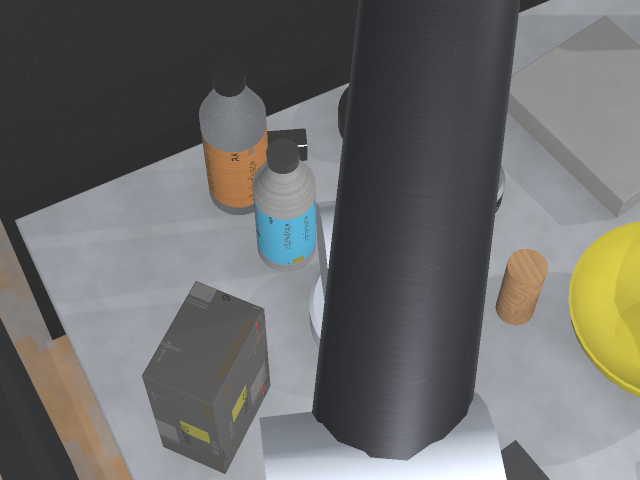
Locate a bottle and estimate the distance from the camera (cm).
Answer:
(232, 139), 115.2 cm

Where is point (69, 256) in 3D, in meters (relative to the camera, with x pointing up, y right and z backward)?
(-0.017, -0.253, -1.243)

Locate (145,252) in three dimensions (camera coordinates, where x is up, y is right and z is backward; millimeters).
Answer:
(-13, -177, -1246)

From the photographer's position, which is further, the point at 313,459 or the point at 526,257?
the point at 526,257

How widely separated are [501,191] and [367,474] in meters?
0.68

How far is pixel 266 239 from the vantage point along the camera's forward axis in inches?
46.91

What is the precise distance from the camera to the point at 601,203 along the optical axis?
1276 millimetres

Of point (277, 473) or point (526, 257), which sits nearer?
point (277, 473)

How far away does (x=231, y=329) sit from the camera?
1021mm

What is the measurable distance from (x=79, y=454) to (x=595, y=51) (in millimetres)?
977

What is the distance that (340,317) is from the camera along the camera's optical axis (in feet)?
2.03

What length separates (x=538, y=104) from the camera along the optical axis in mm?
1299

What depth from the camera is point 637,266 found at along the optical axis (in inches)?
47.79

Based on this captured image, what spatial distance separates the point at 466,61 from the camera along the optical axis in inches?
23.67

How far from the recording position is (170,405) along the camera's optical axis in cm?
103.2

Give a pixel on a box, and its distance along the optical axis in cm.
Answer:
[587, 110], 129.6 cm

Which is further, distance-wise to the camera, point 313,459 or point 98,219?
point 98,219

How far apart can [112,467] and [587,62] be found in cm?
93.8

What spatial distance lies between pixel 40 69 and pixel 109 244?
0.28 meters
